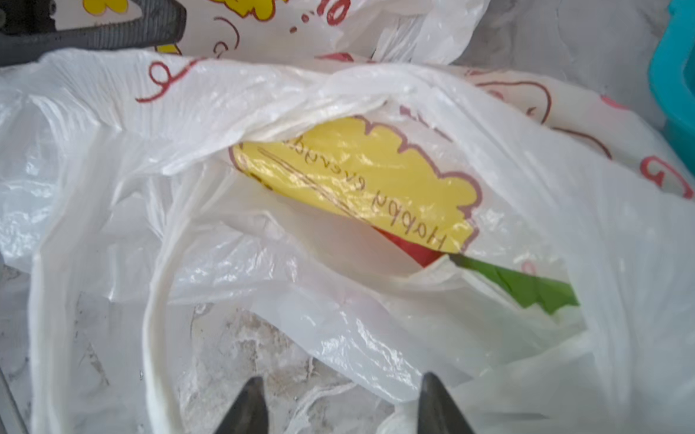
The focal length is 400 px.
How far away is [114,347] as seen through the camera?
0.990 feet

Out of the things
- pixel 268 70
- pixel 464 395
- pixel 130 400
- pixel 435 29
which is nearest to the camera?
pixel 268 70

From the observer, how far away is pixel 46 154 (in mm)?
188

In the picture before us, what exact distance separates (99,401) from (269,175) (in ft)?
0.74

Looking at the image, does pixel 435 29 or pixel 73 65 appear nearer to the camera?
pixel 73 65

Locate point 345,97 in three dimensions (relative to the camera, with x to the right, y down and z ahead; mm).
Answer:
(-1, -42, 144)

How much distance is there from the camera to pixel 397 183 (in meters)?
0.16

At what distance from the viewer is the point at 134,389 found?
28.8cm

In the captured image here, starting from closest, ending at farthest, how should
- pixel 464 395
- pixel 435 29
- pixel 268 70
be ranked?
pixel 268 70, pixel 464 395, pixel 435 29

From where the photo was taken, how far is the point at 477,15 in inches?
9.22

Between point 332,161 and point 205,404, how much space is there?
19.4cm

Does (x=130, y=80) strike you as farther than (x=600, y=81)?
No

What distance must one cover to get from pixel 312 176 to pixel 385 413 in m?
0.15

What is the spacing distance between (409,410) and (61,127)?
22.3cm

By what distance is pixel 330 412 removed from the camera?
0.26m

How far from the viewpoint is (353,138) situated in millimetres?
158

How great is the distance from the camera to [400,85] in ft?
0.44

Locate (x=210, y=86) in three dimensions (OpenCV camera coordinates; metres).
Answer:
(-0.055, -0.049, 0.153)

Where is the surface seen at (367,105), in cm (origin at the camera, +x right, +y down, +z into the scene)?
(0.8, -3.9, 14.5)

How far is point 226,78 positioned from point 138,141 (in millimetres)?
53

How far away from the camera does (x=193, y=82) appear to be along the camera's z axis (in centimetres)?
15.3

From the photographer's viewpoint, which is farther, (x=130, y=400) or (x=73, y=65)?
(x=130, y=400)

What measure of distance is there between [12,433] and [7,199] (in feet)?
0.63
